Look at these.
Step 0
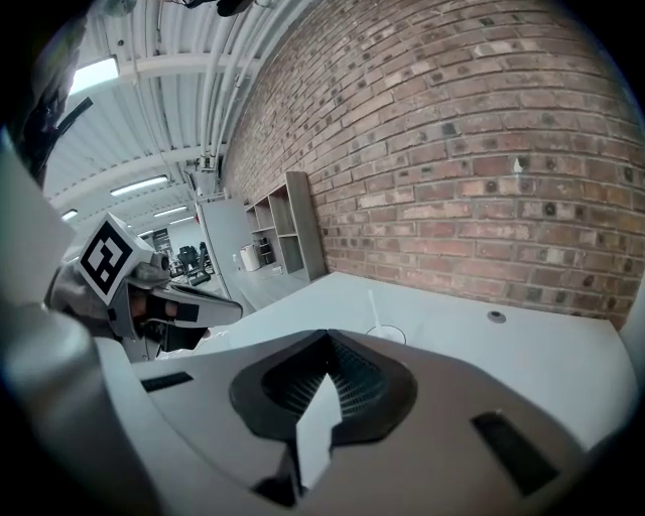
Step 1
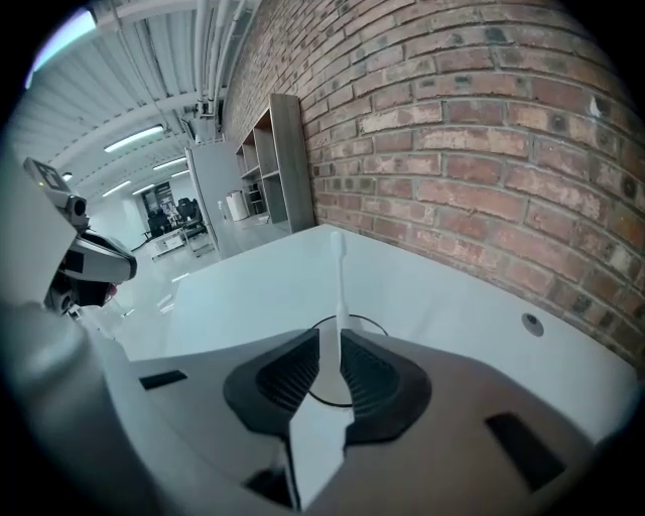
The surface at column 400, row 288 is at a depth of 11 inches.
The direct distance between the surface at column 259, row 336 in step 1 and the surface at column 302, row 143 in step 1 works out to 27 inches.
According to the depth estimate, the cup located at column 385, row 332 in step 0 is 11 inches from the camera.
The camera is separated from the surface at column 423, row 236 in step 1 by 14 inches.
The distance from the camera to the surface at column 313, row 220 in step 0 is 32 inches.
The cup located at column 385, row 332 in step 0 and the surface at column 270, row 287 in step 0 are 28 inches apart.
